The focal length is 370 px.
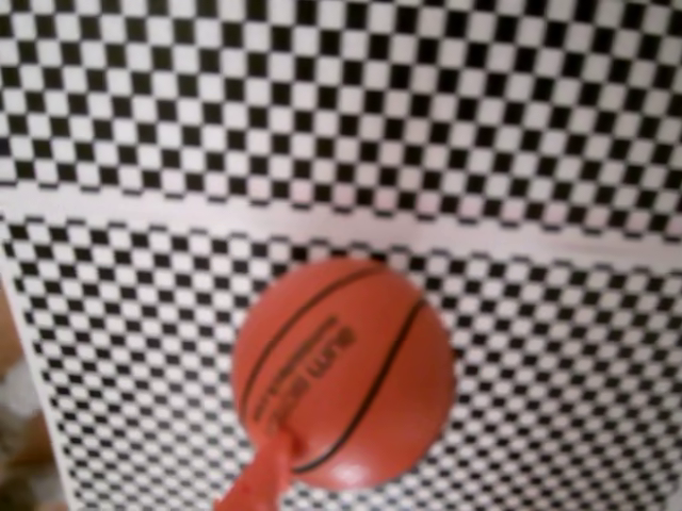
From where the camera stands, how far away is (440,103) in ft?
0.357

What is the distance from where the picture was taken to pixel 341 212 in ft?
0.399

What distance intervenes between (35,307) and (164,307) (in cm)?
4.6

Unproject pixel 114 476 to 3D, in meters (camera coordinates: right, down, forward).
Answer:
(-0.104, 0.100, 0.171)

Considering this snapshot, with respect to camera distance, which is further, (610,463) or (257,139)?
(610,463)

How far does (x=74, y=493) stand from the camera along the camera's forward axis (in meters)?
0.175

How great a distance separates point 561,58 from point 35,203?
16.5 cm

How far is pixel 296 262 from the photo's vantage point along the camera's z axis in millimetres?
128

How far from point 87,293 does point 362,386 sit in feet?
0.343

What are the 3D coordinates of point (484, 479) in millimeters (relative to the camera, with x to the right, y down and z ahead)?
(70, 106, 179)

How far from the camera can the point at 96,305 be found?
0.437 ft

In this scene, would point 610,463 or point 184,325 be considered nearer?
point 184,325

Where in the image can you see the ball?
(343, 372)

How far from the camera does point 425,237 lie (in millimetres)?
126

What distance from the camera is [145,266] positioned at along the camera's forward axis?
0.418 ft

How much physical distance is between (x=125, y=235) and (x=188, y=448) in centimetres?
10.1

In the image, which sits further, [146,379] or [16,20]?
[146,379]

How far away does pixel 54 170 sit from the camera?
0.372 ft
